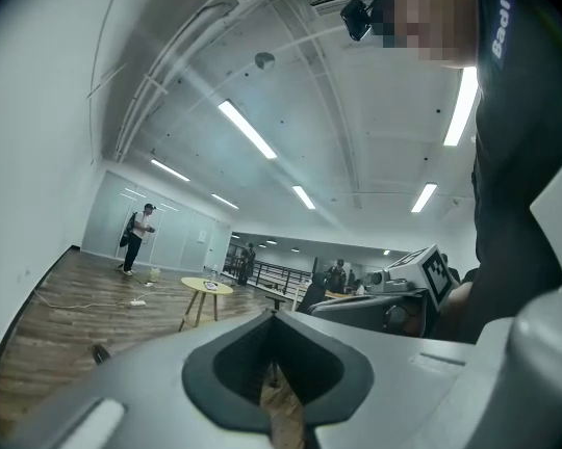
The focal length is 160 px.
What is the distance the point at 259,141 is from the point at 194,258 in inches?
188.66

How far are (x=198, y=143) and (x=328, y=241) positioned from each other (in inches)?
180.32

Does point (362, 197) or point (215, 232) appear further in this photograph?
point (215, 232)

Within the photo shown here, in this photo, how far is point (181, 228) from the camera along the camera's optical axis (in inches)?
189.14

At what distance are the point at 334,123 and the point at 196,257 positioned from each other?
570.0 cm

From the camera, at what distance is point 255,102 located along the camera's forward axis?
230.0cm

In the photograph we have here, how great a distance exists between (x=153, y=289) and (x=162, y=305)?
2.296 ft

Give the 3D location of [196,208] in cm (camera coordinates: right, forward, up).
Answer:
(-303.9, 522.8, 61.8)

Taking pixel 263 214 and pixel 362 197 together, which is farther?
pixel 263 214

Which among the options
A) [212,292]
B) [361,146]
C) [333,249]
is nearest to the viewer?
[212,292]

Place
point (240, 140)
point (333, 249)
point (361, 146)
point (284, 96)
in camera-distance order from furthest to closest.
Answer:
point (333, 249) → point (240, 140) → point (361, 146) → point (284, 96)

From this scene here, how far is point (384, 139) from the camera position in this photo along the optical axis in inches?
88.46

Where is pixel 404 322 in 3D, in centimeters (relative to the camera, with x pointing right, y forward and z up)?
(13.8, 13.0, -10.5)

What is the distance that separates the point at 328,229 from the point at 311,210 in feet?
2.724

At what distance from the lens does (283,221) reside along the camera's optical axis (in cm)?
535.3

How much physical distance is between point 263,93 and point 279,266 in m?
4.727

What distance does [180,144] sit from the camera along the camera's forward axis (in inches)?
142.74

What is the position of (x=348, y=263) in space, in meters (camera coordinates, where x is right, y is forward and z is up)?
(2.215, 4.872, -1.257)

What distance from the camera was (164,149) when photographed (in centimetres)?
380.5

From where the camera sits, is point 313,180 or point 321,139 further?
point 313,180

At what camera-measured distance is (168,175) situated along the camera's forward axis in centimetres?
432.0

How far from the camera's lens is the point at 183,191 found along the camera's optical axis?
4.816 meters

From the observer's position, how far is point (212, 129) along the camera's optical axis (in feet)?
9.939
